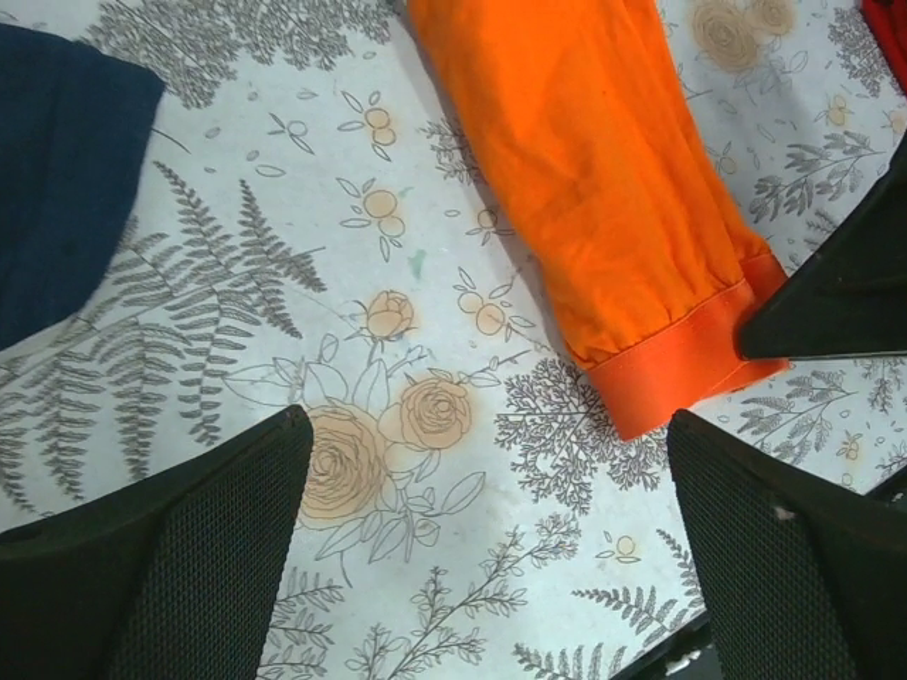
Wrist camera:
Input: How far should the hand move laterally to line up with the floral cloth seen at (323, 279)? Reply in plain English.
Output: The horizontal offset in the image from the tool tip to the floral cloth seen at (323, 279) is 0.062 m left.
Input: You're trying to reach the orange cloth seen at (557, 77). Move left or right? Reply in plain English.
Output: The side of the gripper that the orange cloth seen at (557, 77) is on is the right.
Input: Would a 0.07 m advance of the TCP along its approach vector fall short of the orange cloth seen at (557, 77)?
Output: yes
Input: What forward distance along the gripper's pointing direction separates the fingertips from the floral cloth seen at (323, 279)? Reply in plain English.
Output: To be level with the floral cloth seen at (323, 279), the gripper must still advance 0.078 m.
